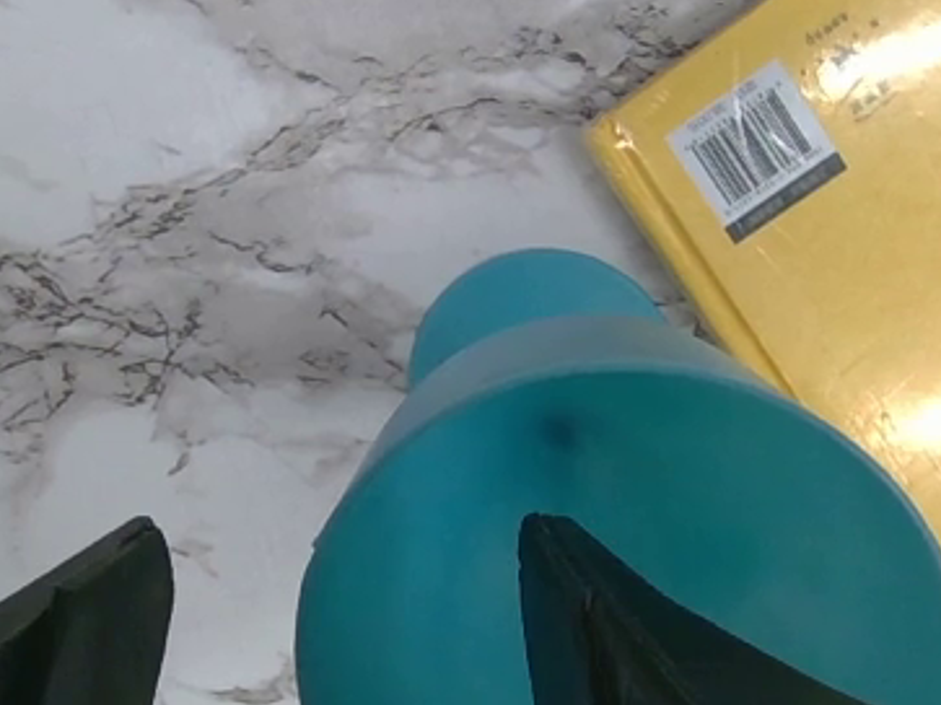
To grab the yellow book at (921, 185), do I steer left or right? right
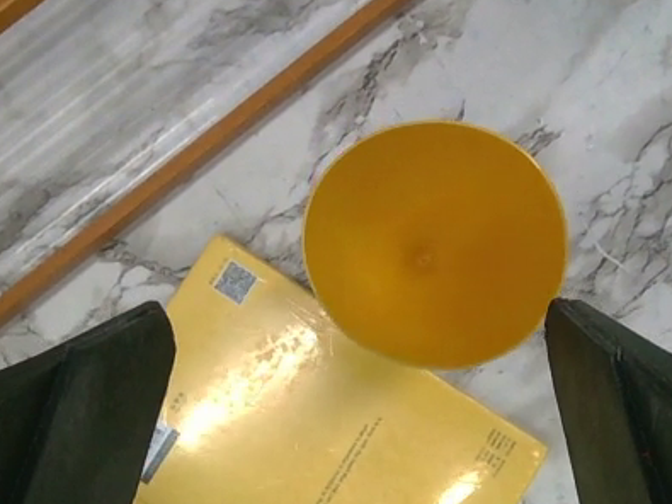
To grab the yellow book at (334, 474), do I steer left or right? left
